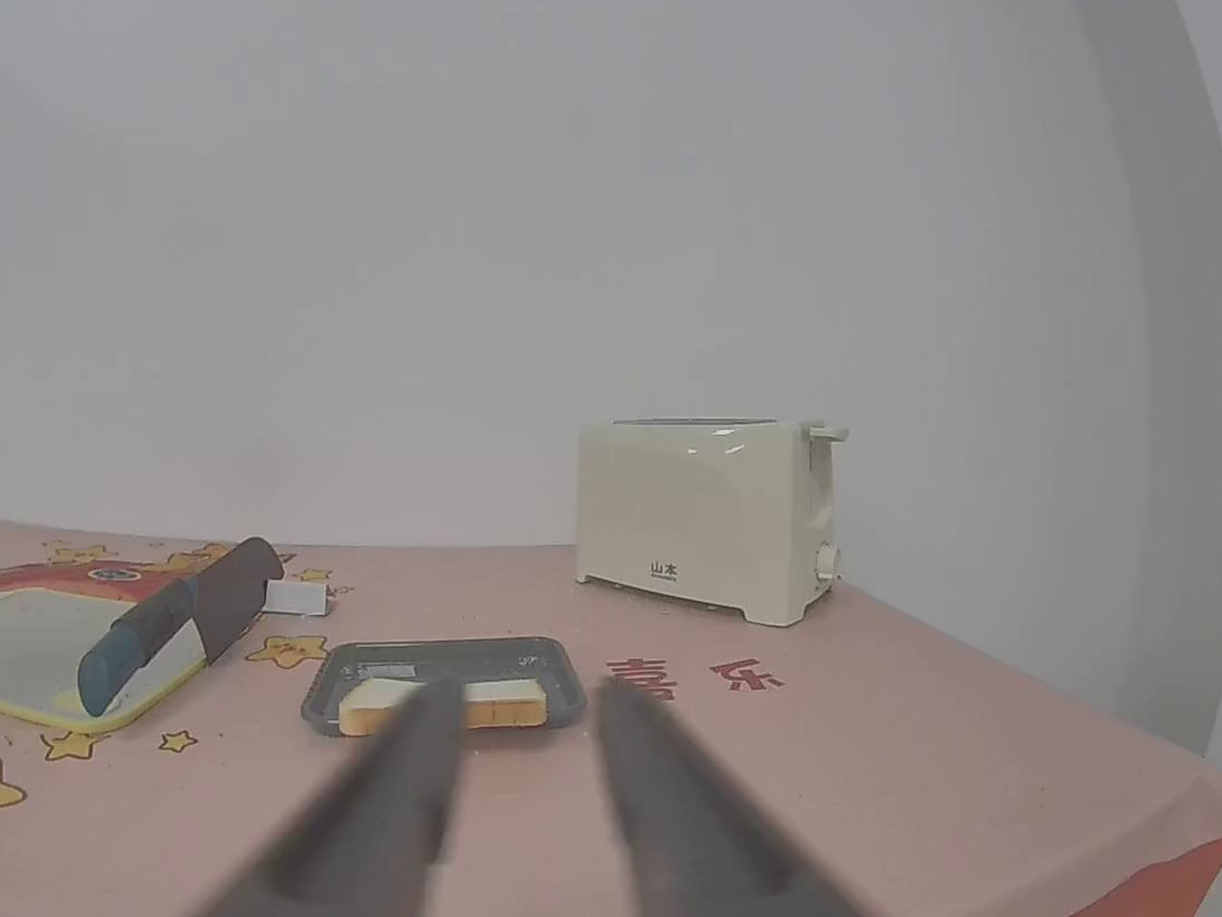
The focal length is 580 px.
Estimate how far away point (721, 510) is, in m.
0.455
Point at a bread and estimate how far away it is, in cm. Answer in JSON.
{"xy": [508, 708], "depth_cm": 25.4}
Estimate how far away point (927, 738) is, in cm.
24.1
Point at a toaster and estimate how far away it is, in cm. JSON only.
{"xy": [707, 516], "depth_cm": 46.2}
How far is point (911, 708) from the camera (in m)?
0.274
